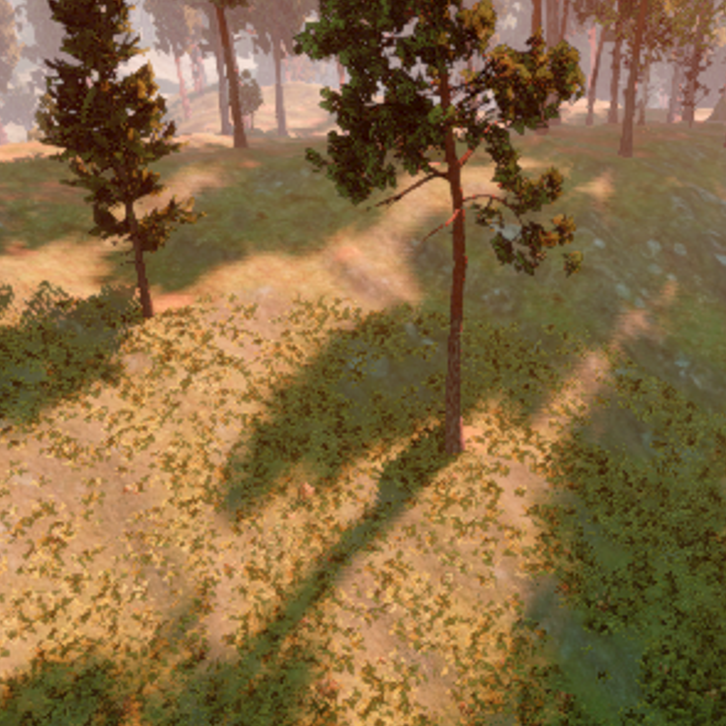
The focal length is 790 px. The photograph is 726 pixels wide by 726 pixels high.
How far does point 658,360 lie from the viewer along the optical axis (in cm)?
3818

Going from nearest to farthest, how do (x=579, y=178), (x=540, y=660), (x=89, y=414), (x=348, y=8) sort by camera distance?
(x=348, y=8) → (x=540, y=660) → (x=89, y=414) → (x=579, y=178)

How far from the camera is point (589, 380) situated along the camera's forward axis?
36513 millimetres

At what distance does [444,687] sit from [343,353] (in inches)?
644

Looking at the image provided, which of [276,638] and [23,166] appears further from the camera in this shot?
[23,166]

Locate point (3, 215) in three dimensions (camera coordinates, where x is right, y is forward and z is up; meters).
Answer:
(-18.00, 44.88, 7.35)

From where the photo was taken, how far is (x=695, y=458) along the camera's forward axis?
111ft

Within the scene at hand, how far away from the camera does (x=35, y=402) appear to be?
3267 centimetres

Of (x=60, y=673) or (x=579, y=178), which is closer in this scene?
(x=60, y=673)

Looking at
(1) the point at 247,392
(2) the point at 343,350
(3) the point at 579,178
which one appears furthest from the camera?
(3) the point at 579,178

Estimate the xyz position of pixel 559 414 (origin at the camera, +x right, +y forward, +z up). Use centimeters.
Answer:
(911, 3499, -244)

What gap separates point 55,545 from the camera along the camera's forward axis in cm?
2879

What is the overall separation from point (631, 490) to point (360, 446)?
38.1 ft

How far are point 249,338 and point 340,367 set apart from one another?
4491 millimetres

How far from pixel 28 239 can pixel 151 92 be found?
1299cm

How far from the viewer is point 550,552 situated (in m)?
29.2

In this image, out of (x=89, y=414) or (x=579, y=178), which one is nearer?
(x=89, y=414)

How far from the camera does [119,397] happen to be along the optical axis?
3375 cm

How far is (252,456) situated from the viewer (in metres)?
32.2

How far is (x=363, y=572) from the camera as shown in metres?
28.3

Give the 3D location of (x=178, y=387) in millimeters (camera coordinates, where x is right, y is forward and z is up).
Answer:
(-7322, 34175, -1174)

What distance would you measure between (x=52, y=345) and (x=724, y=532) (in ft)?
95.6

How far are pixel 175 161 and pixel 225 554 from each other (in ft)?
103
